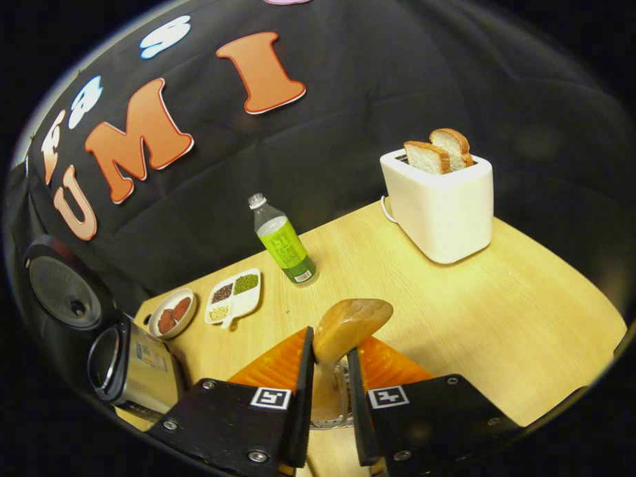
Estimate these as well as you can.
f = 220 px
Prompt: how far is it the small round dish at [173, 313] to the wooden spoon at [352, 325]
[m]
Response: About 0.607 meters.

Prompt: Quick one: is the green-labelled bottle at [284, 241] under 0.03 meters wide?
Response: No.

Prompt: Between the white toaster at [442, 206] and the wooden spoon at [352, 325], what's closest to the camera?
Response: The wooden spoon.

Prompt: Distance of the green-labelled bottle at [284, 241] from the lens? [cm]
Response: About 36.0 centimeters.

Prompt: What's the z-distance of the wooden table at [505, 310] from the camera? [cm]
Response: About 20.4 centimeters.

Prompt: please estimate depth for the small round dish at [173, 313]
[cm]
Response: About 47.0 centimeters.

